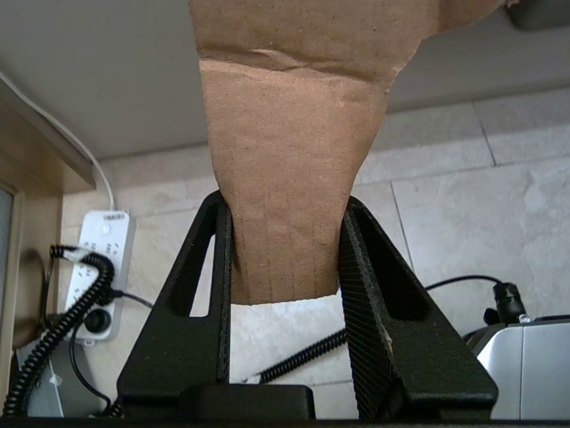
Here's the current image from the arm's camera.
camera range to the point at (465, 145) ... 78 cm
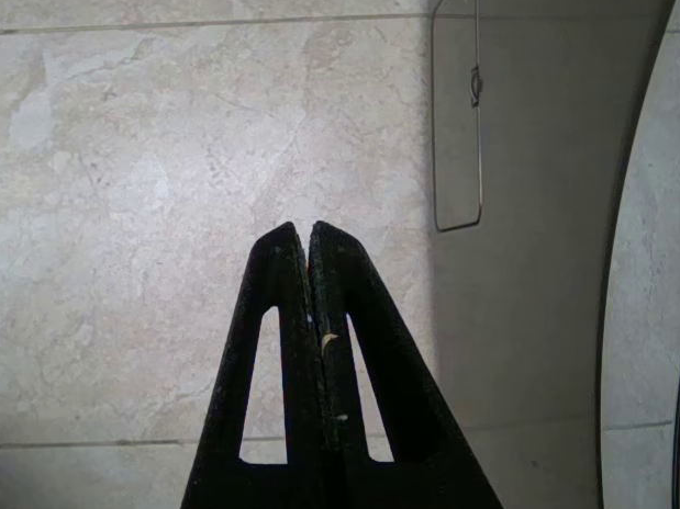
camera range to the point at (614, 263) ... 27 cm
